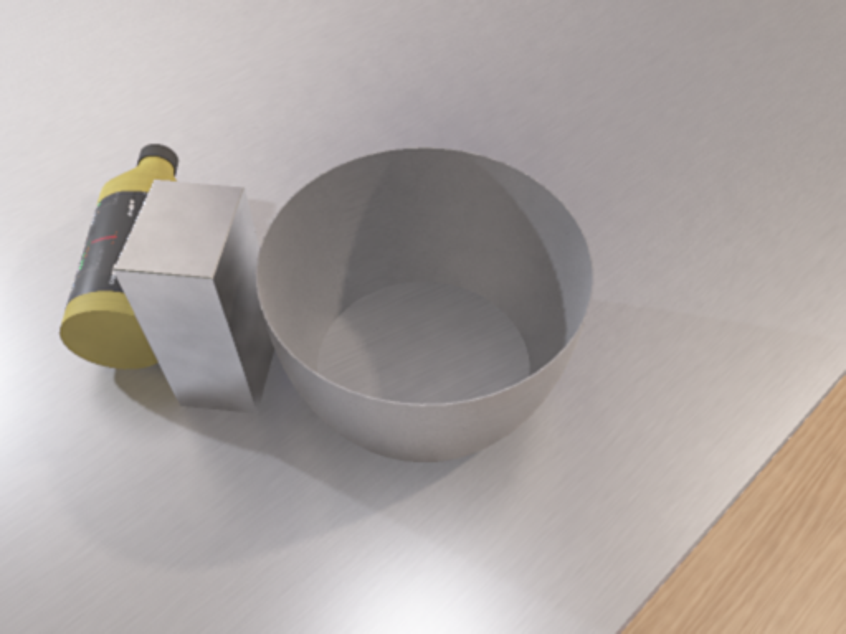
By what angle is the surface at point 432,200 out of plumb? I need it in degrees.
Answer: 7
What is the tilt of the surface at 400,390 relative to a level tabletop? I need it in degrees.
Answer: 0
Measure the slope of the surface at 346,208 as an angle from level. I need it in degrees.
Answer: 84
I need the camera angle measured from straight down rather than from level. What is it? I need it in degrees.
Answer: 37
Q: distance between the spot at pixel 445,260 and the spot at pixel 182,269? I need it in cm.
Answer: 22
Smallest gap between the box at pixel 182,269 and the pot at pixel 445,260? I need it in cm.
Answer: 1
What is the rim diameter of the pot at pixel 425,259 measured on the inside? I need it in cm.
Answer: 19
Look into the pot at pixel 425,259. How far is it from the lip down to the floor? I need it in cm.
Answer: 11
